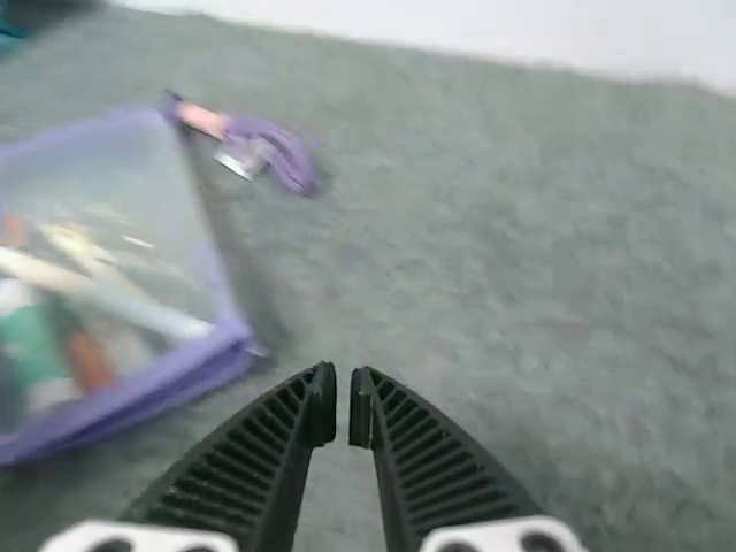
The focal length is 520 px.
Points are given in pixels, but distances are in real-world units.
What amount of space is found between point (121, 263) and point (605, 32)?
0.372m

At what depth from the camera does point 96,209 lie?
31.5 cm

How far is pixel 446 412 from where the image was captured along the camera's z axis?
0.232m

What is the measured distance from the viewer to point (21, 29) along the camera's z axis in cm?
45.6

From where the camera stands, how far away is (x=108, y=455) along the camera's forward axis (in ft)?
0.726

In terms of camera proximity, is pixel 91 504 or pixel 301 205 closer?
pixel 91 504

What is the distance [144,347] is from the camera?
0.254 meters

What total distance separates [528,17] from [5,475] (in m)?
0.430

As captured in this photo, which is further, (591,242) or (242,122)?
(242,122)

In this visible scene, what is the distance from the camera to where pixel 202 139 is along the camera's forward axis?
359 millimetres

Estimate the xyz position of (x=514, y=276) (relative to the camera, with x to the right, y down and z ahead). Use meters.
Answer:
(0.073, 0.000, 0.281)

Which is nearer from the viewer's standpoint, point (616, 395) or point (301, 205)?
point (616, 395)

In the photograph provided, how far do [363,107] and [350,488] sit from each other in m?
0.273

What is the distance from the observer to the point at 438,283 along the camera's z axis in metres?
0.279

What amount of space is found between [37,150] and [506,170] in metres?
0.314

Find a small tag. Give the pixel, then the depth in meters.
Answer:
[244, 161], 0.344 meters

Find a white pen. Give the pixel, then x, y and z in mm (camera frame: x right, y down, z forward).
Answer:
[105, 293], at (-145, 9, 275)

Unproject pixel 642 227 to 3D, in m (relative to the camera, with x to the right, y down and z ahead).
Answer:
(0.153, -0.029, 0.303)

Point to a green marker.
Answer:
[35, 358]

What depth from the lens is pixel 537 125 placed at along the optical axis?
368 millimetres
